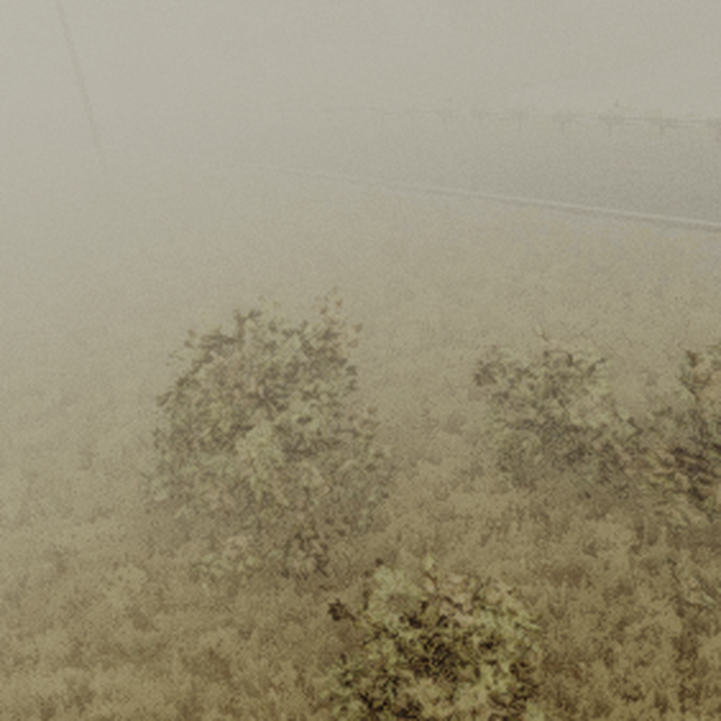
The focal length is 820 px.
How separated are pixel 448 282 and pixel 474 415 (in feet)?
20.3

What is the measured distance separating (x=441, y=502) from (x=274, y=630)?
2.98m

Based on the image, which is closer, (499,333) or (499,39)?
(499,333)

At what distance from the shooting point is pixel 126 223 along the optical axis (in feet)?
90.8

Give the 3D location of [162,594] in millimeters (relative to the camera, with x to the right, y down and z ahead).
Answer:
(-2653, 3112, 10786)

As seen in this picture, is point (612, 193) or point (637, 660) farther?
point (612, 193)

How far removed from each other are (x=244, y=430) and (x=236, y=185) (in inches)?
857

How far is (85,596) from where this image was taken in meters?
10.3

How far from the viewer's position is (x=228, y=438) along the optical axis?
9.82 meters

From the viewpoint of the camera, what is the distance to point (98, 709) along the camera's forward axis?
879 cm

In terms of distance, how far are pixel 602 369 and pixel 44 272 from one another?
18.2 metres

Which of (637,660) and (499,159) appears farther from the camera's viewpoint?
(499,159)

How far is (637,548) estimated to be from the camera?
1051 centimetres

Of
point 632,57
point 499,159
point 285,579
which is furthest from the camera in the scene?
point 632,57

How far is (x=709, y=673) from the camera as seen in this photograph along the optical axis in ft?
26.9

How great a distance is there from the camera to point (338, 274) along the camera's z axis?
19921 mm

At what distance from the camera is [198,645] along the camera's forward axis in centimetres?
943

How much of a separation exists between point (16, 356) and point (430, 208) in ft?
42.5

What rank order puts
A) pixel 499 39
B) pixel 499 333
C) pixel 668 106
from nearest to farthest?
pixel 499 333
pixel 668 106
pixel 499 39

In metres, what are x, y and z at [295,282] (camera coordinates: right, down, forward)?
(-1.70, -1.99, 20.83)

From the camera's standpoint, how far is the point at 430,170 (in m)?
28.5

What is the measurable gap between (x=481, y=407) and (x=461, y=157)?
17.9m
